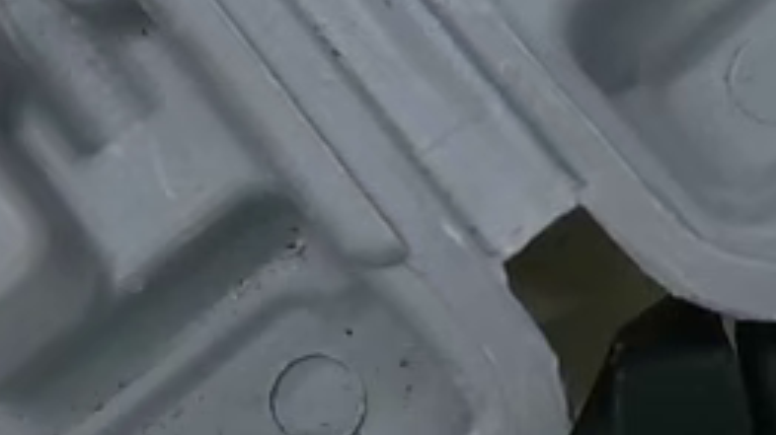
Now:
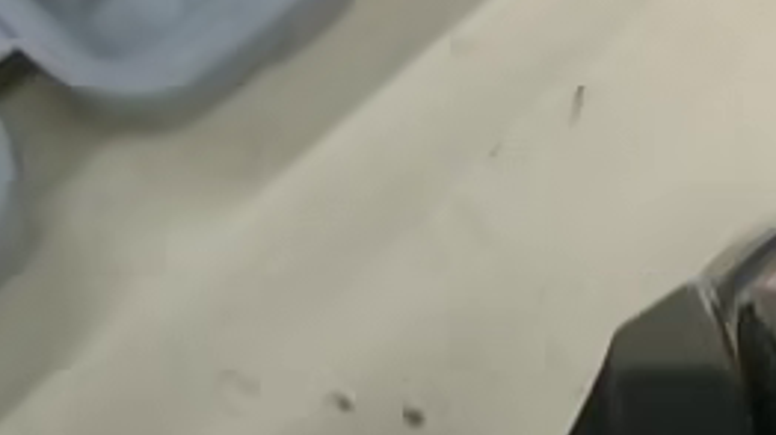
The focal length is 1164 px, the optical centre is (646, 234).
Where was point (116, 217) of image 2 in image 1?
out of view
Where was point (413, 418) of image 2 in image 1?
out of view
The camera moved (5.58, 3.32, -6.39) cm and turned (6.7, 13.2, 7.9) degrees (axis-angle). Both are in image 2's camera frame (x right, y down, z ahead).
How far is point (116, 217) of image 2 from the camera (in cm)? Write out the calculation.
Match in image 1: out of view, so can't triangulate
Estimated depth ≈ 16.0 cm
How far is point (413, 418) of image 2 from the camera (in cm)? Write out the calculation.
Match in image 1: out of view, so can't triangulate
Estimated depth ≈ 16.3 cm
